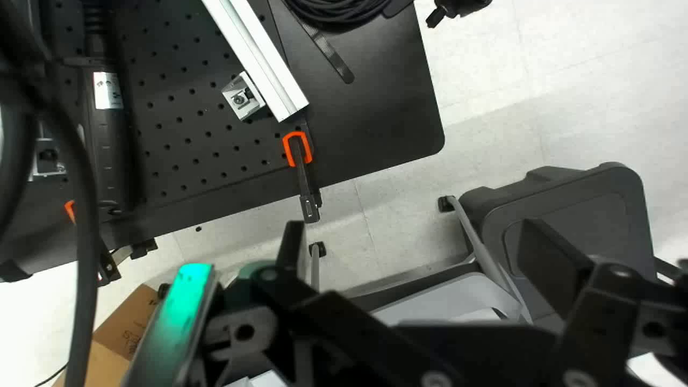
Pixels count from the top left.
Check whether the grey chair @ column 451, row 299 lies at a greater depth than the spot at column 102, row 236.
yes

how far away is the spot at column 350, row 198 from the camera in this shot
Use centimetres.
129.2 centimetres

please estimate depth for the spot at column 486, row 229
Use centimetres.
102.2 centimetres

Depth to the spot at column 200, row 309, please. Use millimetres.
98 millimetres

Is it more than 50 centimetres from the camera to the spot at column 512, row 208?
yes

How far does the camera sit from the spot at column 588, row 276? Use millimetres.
121 millimetres

